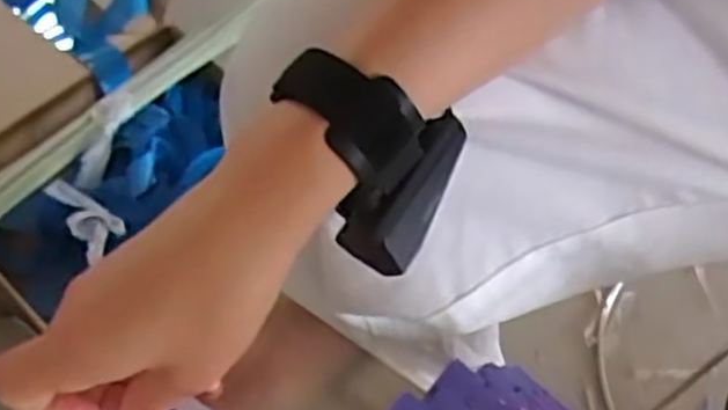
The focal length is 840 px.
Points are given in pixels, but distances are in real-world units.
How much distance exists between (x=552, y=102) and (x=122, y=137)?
0.680 metres

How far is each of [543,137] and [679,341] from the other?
22.07 inches

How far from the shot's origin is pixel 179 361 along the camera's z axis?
30.8cm

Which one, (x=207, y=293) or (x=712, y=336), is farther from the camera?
(x=712, y=336)

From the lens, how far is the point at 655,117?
39.6cm

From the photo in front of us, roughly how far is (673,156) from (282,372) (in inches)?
8.77

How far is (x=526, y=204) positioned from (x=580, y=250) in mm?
43

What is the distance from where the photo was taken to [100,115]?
3.026ft

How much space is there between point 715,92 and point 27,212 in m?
0.752

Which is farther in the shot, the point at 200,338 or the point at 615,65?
the point at 615,65

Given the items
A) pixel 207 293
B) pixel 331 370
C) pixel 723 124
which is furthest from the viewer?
pixel 331 370

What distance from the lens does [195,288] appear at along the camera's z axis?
30.3cm

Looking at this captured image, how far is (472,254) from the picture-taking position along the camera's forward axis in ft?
1.364

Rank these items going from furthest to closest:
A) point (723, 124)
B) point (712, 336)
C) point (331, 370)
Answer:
point (712, 336) → point (331, 370) → point (723, 124)

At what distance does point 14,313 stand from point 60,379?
66.0 cm

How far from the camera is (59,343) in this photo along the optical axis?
310 mm

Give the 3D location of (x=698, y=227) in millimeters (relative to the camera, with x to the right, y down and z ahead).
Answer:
(171, 12, 426)

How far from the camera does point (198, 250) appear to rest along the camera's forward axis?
0.306m

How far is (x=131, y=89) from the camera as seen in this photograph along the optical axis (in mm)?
932

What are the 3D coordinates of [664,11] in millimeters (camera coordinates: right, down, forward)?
(137, -88, 380)

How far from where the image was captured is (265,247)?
0.306m

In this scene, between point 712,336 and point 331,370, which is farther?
point 712,336

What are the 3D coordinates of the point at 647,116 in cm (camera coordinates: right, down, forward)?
(13.4, -4.2, 39.5)
